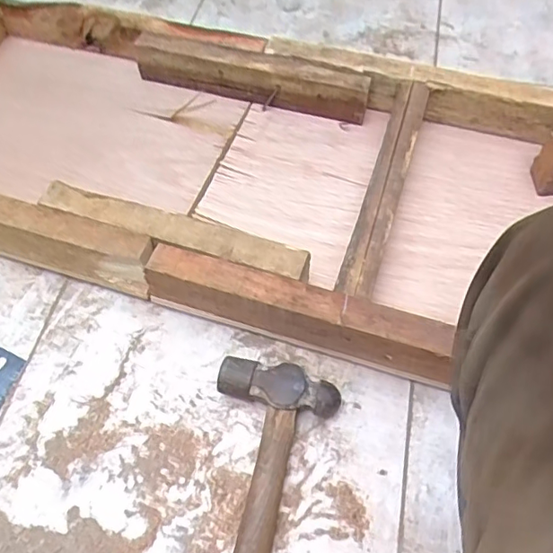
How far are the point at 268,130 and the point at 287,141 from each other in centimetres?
2.9

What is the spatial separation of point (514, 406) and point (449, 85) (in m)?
0.611

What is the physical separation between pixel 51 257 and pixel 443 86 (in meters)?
0.503

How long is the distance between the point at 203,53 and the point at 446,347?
46.1 cm

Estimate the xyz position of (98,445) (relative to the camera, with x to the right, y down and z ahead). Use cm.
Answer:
(-17.1, 16.3, 52.8)

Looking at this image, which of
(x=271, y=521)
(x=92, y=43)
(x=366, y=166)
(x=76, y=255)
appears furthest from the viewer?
(x=92, y=43)

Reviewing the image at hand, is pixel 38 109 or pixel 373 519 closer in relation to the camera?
pixel 373 519

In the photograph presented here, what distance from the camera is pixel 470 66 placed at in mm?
818

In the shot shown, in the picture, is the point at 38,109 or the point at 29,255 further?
the point at 38,109

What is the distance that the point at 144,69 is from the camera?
28.67 inches

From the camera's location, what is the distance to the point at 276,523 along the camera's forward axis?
1.610ft

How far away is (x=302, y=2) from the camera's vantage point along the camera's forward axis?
798 mm

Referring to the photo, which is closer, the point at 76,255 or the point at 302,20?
the point at 76,255

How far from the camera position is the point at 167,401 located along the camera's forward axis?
1.807 ft

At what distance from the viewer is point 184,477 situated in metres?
0.514

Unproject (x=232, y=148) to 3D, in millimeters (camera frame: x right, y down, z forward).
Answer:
(-56, -161, 689)

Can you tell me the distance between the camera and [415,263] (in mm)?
621

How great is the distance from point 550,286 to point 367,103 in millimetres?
594

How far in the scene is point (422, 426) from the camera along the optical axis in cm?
54.2

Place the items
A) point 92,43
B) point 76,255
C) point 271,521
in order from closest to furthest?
point 271,521
point 76,255
point 92,43

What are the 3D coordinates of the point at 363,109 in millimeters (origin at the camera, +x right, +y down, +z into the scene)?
(109, -210, 694)

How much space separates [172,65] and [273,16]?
190mm

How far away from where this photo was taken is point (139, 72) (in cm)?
73.9
